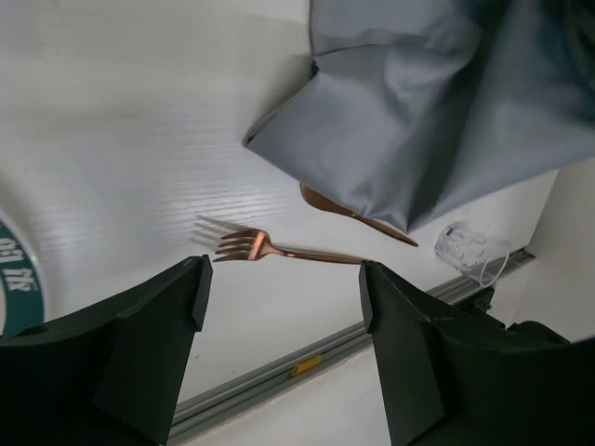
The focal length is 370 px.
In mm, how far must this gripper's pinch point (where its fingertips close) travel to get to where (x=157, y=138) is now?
120

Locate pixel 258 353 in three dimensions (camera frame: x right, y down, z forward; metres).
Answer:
(-0.037, 0.121, 0.347)

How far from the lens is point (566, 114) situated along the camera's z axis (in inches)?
11.88

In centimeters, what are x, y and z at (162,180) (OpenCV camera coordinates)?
(-8.3, -2.8, 22.4)

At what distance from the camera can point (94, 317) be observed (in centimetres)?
8.6

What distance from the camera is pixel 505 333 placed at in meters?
0.08

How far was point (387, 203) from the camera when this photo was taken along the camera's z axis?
1.122ft

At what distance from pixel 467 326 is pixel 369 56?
0.765 feet

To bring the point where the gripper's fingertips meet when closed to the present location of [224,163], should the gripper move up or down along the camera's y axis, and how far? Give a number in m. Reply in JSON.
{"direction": "up", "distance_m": 0.059}

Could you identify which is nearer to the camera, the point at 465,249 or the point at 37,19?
the point at 37,19

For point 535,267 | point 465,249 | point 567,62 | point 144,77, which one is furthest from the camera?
point 535,267

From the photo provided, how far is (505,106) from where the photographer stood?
30.0cm

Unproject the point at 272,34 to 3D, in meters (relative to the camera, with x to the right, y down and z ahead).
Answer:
(-0.016, -0.121, 0.229)

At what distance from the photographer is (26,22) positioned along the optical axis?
160mm

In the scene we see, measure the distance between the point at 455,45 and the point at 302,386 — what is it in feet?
1.22

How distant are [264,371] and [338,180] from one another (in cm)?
20.4

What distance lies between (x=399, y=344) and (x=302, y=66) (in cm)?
20.8

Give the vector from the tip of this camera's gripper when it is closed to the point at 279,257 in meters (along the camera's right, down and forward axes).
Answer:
(-0.010, 0.010, 0.165)

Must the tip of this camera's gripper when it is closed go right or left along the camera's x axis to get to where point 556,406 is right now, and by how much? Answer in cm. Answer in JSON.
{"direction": "right", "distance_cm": 3.9}

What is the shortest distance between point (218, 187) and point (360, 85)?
0.410 feet

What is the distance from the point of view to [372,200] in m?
0.33

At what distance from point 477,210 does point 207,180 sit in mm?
417

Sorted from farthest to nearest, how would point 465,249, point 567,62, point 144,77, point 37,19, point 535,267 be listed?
1. point 535,267
2. point 465,249
3. point 567,62
4. point 144,77
5. point 37,19

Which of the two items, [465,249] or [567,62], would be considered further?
[465,249]

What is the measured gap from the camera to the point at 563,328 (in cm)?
76.3

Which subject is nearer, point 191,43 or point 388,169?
point 191,43

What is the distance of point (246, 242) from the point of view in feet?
0.92
